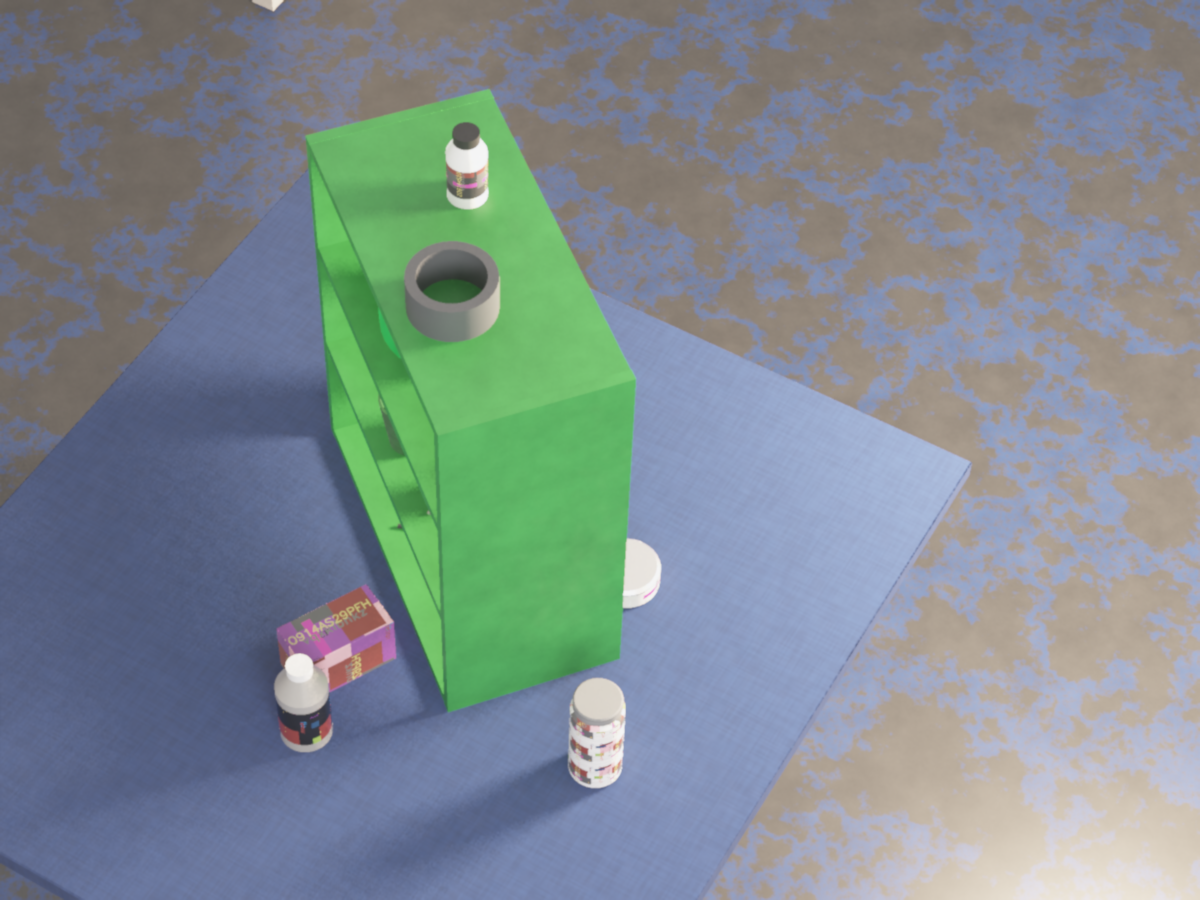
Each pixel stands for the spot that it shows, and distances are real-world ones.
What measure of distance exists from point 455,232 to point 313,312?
0.661m

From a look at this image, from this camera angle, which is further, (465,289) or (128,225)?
(128,225)

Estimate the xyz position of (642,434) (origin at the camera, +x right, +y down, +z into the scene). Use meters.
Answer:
(0.054, -0.020, 3.391)

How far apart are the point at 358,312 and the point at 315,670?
1.352 ft

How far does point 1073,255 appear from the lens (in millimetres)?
4495

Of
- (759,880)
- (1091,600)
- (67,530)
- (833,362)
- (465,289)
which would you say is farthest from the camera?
(833,362)

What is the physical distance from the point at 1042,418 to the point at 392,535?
4.621ft

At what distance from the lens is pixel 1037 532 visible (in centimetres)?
413.6

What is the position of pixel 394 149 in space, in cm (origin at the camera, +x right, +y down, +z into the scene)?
(-22.9, -33.5, 295.5)

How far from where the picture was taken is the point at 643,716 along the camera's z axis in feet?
10.277

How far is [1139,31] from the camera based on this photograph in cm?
483.6

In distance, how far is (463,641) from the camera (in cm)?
302.3

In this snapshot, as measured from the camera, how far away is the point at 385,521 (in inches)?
129.11

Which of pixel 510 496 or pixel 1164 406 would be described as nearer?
pixel 510 496

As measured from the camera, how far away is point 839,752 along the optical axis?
388.2 cm

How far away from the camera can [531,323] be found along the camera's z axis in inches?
110.43

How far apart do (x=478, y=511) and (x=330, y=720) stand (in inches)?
15.48
